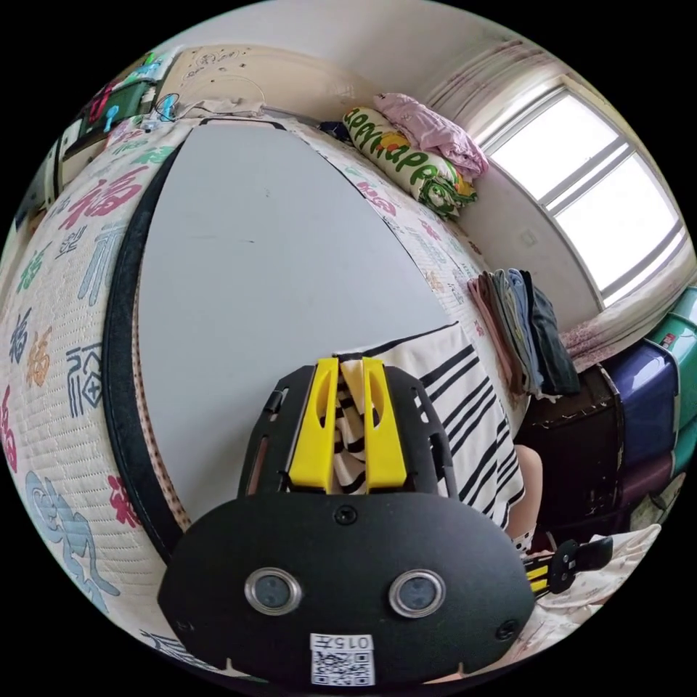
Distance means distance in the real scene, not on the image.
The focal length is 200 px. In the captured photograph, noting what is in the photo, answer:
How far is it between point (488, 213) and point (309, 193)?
1.437 meters

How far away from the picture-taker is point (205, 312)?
0.569ft

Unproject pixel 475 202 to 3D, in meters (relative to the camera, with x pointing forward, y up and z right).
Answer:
(1.068, 1.124, 0.920)

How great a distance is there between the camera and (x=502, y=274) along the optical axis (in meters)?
0.541

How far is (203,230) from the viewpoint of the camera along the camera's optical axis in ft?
0.667

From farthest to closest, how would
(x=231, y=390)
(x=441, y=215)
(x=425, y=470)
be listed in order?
(x=441, y=215) → (x=231, y=390) → (x=425, y=470)

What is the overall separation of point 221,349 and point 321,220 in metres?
0.302

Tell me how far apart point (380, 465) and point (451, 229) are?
1.468m

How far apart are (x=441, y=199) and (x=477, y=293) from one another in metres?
0.859

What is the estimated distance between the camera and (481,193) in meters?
1.008

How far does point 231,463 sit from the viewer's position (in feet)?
0.449

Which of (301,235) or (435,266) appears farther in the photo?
(435,266)

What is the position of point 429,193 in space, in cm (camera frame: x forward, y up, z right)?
(91.4, 94.7, 46.3)

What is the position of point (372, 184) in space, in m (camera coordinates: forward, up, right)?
(0.656, 0.696, 0.093)

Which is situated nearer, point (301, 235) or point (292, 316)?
point (292, 316)

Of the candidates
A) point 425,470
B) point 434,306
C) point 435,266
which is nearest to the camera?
point 425,470

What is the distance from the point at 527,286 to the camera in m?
0.504

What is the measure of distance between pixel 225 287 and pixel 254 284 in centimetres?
3.4

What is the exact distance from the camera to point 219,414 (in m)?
0.148

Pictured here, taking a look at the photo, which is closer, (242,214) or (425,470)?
(425,470)

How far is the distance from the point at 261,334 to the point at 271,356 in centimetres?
2.6

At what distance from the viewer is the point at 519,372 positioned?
1.613ft

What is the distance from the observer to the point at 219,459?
133 mm
